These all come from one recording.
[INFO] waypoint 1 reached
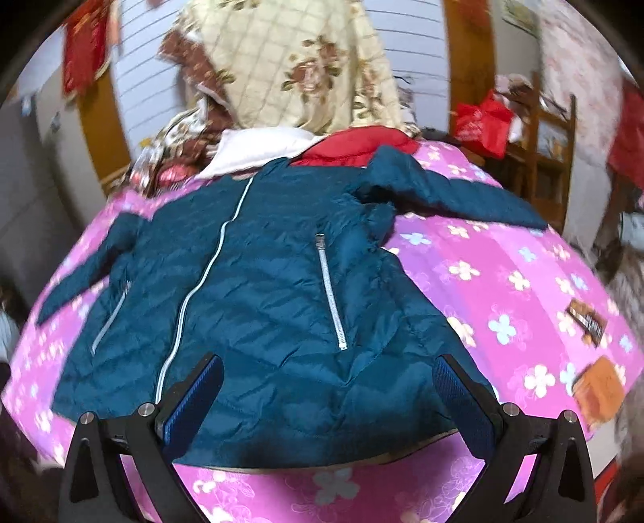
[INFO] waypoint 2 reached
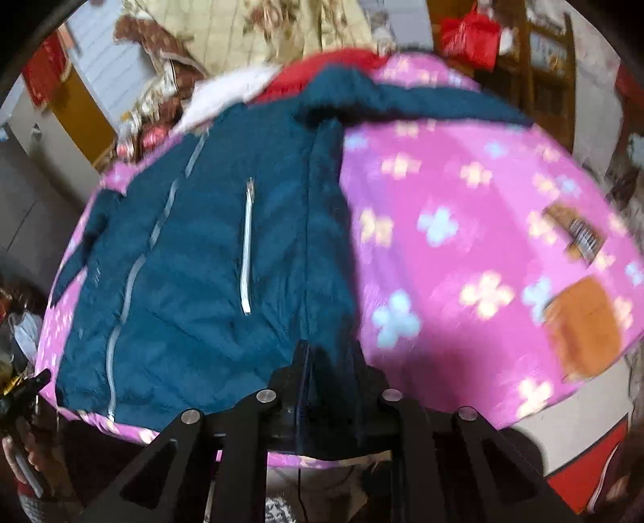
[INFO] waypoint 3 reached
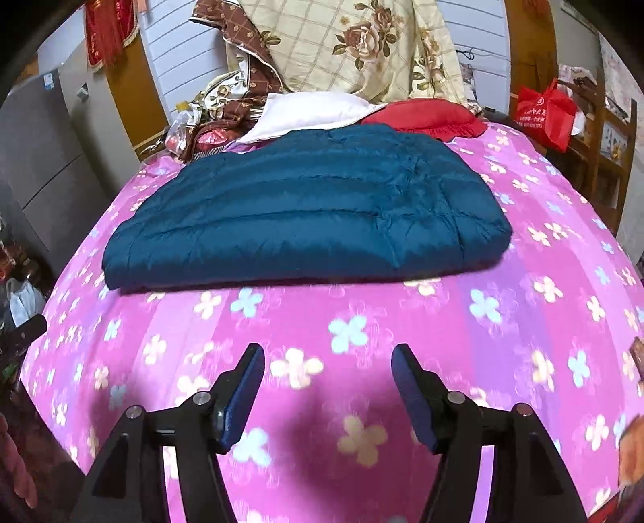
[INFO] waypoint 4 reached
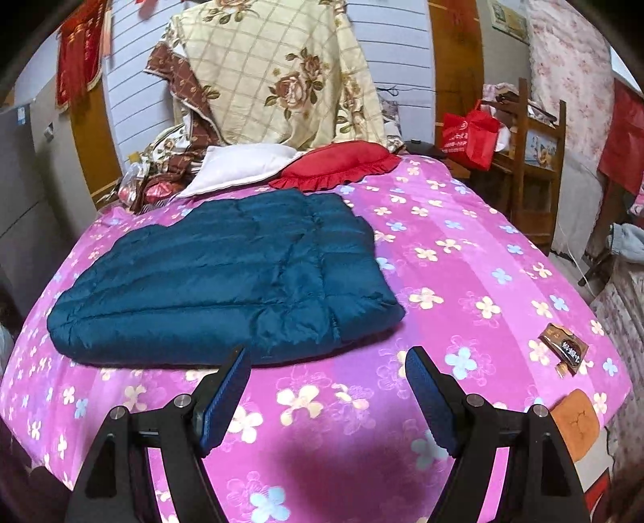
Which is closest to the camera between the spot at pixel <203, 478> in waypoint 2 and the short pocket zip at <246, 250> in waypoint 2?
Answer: the spot at pixel <203, 478> in waypoint 2
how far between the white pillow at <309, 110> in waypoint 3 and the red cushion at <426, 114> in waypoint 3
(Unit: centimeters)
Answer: 33.6 centimeters
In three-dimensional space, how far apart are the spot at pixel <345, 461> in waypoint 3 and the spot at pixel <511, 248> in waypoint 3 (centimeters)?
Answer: 30.8 centimeters
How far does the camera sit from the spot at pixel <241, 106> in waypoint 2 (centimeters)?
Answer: 50.3 centimeters
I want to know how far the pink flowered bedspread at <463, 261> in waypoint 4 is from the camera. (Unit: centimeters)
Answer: 36.6 centimeters
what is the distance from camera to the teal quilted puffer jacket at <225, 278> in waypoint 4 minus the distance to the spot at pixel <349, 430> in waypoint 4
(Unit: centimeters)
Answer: 5.2 centimeters
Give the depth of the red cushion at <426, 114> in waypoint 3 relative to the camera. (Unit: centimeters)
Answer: 50.2 centimeters
